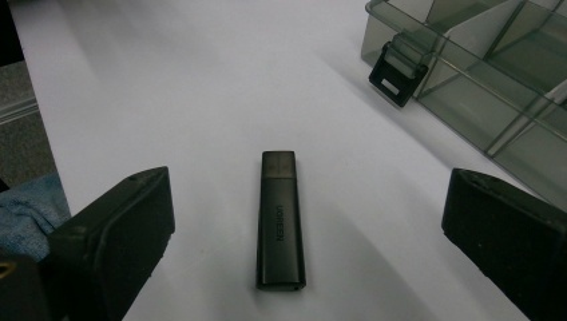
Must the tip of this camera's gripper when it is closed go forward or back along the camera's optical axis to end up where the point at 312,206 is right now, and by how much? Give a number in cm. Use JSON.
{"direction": "forward", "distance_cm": 1.9}

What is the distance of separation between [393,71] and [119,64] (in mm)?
171

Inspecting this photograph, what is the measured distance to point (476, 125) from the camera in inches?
5.55

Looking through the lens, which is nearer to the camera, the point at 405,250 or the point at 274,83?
the point at 405,250

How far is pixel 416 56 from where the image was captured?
14.2 centimetres

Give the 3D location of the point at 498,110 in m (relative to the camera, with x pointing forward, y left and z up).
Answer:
(0.127, -0.095, 0.022)

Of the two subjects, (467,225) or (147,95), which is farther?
(147,95)

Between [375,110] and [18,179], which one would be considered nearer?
[375,110]

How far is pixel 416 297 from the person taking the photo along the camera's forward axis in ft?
0.36

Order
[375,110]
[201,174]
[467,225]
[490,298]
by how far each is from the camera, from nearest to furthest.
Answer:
[467,225] → [490,298] → [201,174] → [375,110]

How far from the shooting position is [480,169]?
14.2 cm

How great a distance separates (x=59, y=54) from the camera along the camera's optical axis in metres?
0.20

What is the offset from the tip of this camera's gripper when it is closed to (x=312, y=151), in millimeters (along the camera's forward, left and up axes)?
(36, -6, 11)

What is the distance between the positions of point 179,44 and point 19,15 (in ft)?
0.45

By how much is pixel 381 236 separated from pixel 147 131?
0.422 feet

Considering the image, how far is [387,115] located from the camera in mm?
162

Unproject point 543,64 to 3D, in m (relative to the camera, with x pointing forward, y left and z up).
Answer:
(0.159, -0.143, 0.052)

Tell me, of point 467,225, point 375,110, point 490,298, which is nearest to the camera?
point 467,225

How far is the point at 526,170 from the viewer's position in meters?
0.13

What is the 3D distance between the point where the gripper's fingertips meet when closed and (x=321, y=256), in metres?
0.03

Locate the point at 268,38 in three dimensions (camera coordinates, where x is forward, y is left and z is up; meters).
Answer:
(0.205, 0.011, 0.086)

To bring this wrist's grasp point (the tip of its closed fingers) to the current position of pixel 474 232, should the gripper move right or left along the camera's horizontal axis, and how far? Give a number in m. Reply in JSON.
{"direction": "right", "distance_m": 0.043}

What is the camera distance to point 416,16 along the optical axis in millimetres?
192

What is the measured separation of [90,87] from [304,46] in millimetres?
139

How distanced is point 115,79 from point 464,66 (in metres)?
0.19

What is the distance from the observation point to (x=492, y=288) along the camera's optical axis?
11.1 cm

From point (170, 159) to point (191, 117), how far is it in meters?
0.03
